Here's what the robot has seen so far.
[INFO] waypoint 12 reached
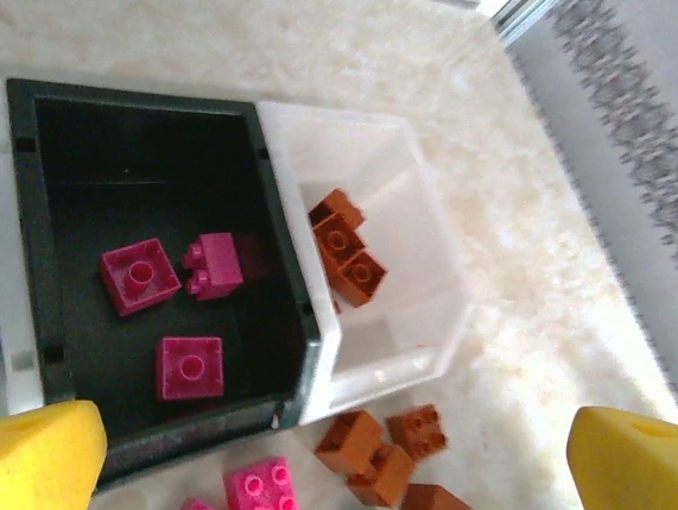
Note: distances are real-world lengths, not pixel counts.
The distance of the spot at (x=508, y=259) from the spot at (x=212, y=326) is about 0.314 m.
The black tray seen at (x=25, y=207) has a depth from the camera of 0.183 m.
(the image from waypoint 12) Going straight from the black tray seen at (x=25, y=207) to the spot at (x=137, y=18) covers 0.224 m.
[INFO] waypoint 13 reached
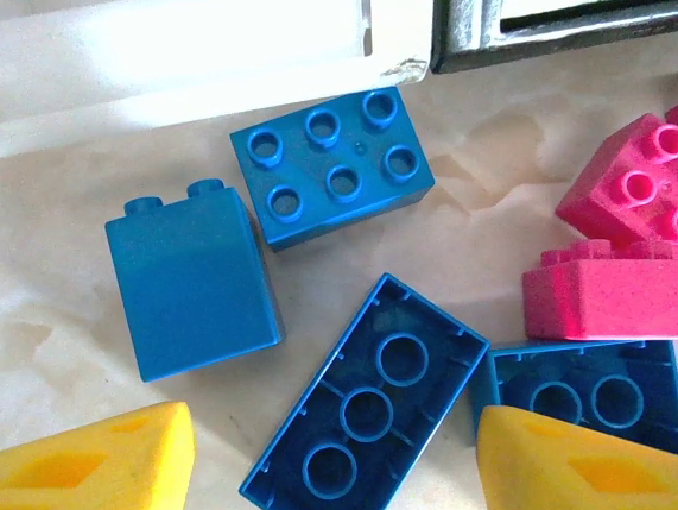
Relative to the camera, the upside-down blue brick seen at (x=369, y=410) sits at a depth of 0.115 m.
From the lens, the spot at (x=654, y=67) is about 0.154 m away.
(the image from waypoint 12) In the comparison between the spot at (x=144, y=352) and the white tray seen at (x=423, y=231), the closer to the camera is the spot at (x=144, y=352).
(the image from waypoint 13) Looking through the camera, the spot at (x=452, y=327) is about 0.116 m away.
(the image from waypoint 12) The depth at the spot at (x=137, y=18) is 0.342 m.
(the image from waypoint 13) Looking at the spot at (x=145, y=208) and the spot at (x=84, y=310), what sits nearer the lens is the spot at (x=145, y=208).
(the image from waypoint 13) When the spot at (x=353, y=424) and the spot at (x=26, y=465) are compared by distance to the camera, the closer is the spot at (x=26, y=465).
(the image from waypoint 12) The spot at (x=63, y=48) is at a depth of 0.302 m.
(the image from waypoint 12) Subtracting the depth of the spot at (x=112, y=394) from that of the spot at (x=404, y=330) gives 0.106 m.
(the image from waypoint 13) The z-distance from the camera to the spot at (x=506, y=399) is 0.120 m.
